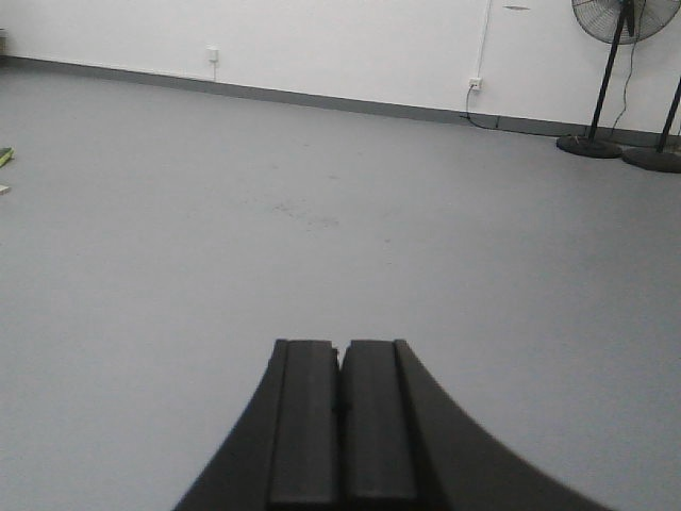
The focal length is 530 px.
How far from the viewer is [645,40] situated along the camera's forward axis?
10.965ft

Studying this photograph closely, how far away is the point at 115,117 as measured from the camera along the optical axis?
364.1 cm

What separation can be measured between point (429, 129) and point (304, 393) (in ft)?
12.38

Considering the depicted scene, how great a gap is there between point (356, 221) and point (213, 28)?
104.67 inches

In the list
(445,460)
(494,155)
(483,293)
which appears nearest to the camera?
(445,460)

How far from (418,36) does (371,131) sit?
77.8 centimetres

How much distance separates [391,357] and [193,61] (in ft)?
15.19

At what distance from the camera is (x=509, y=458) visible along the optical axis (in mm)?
102

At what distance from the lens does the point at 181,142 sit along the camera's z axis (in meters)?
3.23

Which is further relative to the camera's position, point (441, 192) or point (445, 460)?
point (441, 192)

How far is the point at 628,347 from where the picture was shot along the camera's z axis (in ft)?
5.34

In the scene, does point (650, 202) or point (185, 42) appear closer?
point (650, 202)

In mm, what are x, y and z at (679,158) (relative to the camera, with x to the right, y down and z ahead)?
(2105, -489, 3298)

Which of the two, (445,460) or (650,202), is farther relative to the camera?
(650,202)

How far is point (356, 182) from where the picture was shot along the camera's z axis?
9.085 feet

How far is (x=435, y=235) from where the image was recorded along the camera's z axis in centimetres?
225.3

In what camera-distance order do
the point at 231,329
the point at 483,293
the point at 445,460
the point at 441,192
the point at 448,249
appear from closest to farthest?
1. the point at 445,460
2. the point at 231,329
3. the point at 483,293
4. the point at 448,249
5. the point at 441,192

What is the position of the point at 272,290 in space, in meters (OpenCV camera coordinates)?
(-0.227, 0.182, 1.819)

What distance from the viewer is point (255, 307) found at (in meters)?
1.73

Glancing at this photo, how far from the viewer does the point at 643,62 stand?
3.39m

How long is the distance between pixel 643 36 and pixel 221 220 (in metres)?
2.81

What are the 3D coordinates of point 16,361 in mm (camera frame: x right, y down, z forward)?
(-879, 340, 1457)

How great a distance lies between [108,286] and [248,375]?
67.2 cm
